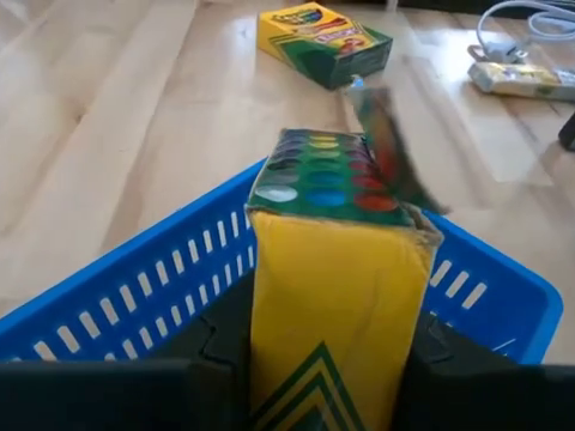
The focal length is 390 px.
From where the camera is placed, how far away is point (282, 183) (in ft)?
0.22

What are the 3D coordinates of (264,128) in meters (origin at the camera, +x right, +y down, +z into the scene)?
(-0.016, -0.060, 0.270)

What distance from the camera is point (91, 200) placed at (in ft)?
0.68

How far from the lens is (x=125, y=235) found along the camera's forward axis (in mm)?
195

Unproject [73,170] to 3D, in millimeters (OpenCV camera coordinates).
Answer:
(-125, -26, 222)

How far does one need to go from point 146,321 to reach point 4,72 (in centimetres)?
26.2

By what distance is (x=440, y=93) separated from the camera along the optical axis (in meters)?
0.33

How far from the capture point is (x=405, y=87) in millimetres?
333

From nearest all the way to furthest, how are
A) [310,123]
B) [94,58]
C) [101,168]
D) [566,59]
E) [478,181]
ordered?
[101,168] < [478,181] < [310,123] < [94,58] < [566,59]

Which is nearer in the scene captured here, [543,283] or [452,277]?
[543,283]

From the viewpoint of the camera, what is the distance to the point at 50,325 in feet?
0.35

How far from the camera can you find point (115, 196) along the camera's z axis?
21.2 centimetres

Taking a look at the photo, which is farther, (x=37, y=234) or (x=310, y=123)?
(x=310, y=123)

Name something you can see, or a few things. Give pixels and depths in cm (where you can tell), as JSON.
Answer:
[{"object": "crayon box", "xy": [337, 275], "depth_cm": 5.6}, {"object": "blue mesh tray", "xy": [193, 298]}]

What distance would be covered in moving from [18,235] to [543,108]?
39.6 cm

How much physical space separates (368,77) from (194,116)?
6.27 inches

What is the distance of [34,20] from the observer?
0.34 m

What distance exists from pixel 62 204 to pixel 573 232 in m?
0.29
